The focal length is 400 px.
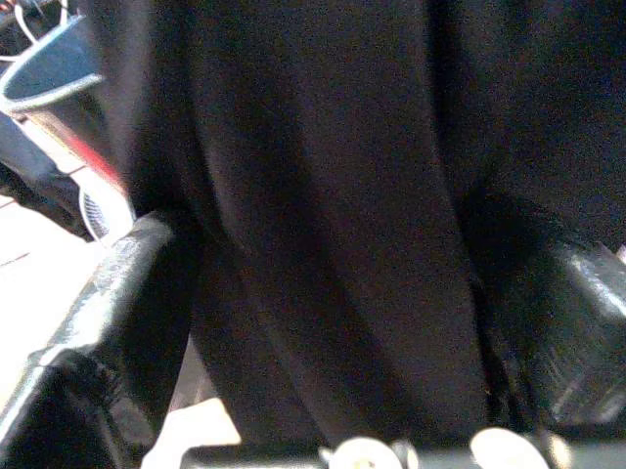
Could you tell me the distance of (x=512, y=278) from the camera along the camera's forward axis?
74mm

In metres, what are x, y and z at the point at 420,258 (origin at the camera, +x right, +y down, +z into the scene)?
(0.023, 0.006, 0.085)

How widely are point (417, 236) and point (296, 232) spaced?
1.03 inches

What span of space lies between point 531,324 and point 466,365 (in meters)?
0.036

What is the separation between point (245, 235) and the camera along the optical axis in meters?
0.089

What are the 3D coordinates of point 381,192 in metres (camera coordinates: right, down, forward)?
(0.013, -0.007, 0.077)

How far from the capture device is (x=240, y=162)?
0.259 feet

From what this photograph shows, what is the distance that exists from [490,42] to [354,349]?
0.257ft

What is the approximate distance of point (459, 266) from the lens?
0.279 ft

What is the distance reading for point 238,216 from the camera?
0.086 metres

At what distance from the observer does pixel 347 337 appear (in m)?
0.106

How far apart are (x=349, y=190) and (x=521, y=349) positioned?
0.141 ft

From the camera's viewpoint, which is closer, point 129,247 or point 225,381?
point 129,247

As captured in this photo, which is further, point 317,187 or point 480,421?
point 480,421

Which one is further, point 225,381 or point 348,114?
point 225,381

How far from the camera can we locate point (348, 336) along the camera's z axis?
0.105 m

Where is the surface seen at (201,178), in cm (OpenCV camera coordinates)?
(-2.4, -1.1, 8.5)

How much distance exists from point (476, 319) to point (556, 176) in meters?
0.040

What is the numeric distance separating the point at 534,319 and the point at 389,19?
0.055 metres

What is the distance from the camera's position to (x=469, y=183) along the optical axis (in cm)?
8.6

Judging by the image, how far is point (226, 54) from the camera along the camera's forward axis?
0.230ft
